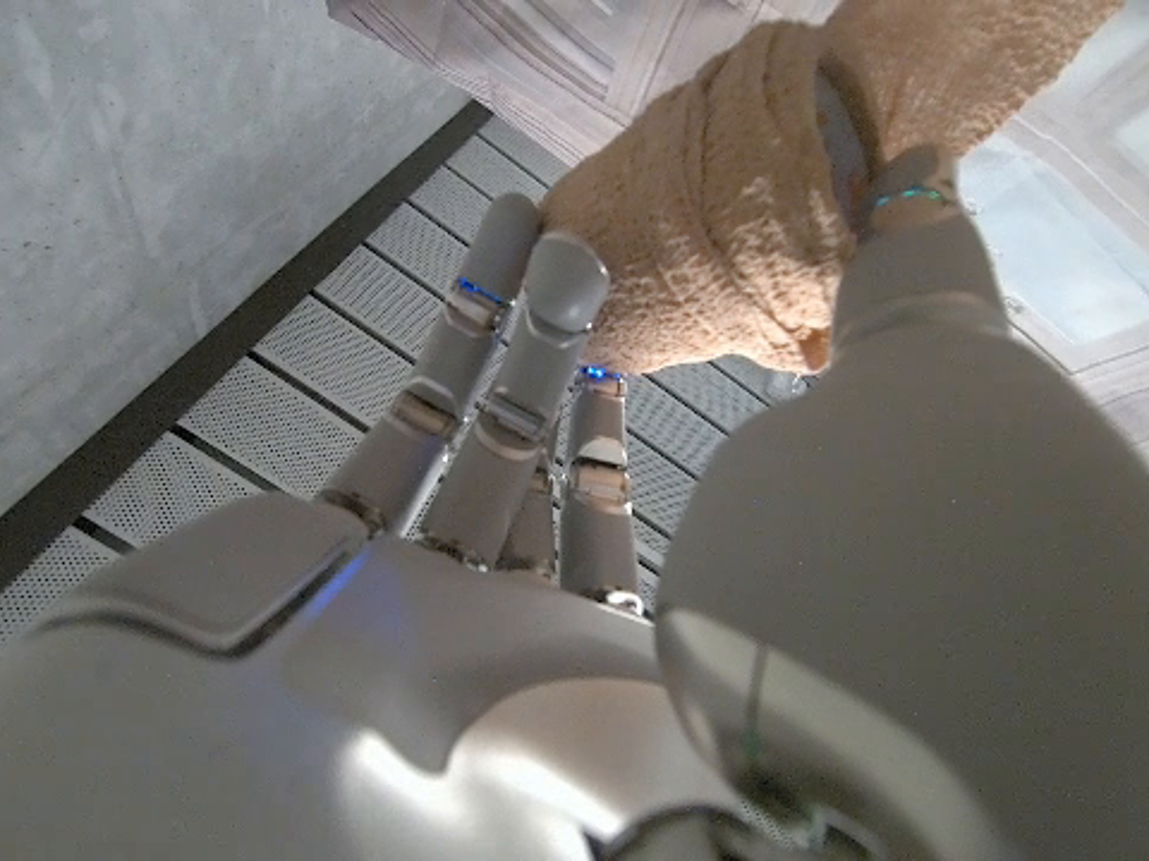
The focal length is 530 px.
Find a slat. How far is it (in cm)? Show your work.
Pixel: (252, 417)
Endpoints: (246, 465), (295, 391)
Apparent size = sqrt((295 - 246)^2 + (465 - 391)^2) = 89 px
Real size: about 16.6 cm
Depth = focal length * real size / apparent size = 530 * 16.6 / 89 = 98.9 cm
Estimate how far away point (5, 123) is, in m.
0.55
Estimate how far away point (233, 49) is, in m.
0.76
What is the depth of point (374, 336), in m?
1.23
